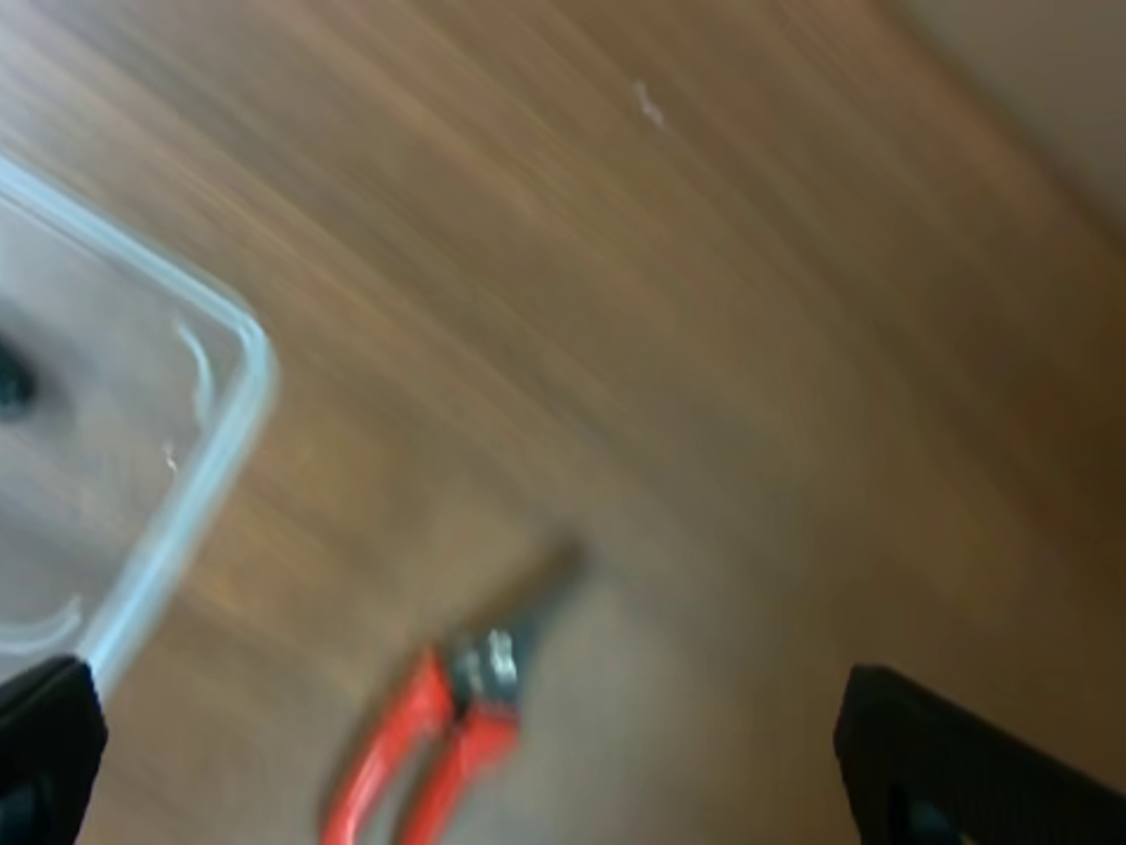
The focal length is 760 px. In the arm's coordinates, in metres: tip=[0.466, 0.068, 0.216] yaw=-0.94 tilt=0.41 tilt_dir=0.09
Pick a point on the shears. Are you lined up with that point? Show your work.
Shears: pixel (484, 735)
Where the gripper would land: (355, 462)
Error right in the image ≈ 0.055 m
Error up in the image ≈ -0.122 m
Image right, in the arm's axes = (cos(yaw), sin(yaw)) = (cos(-0.94), sin(-0.94)) = (0.590, -0.808)
Image up, in the arm's axes = (-sin(yaw), cos(yaw)) = (0.808, 0.590)
Move = error right × image right + error up × image up = 0.055 × (0.590, -0.808) + (-0.122) × (0.808, 0.590) = (-0.066, -0.116) m
Target = tip + move = (0.466, 0.068) + (-0.066, -0.116) = (0.400, -0.048) m
Length of the move = √((-0.066)² + (-0.116)²) = 0.133 m
Lined up (within 0.02 m)? 0.133 ≥ 0.02, so no
